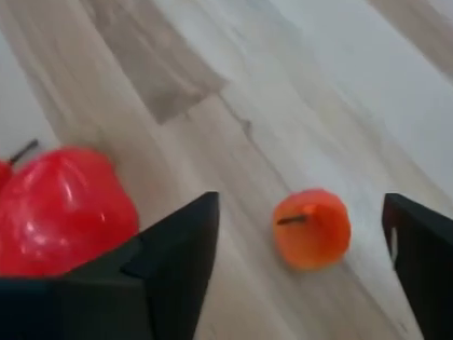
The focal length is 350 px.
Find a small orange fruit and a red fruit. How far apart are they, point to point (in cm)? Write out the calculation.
Small orange fruit: at (313, 229), depth ≈ 13.4 cm
Red fruit: at (59, 211), depth ≈ 13.3 cm
Difference in the image plane ≈ 9.7 cm
Depth difference = 13.4 - 13.3 = 0.1 cm
Distance = sqrt(difference in the image plane^2 + depth difference^2) = sqrt(9.7^2 + 0.1^2) = 9.7 cm
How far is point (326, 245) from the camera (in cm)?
13.3
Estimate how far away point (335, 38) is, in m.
0.18
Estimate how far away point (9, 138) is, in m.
0.17
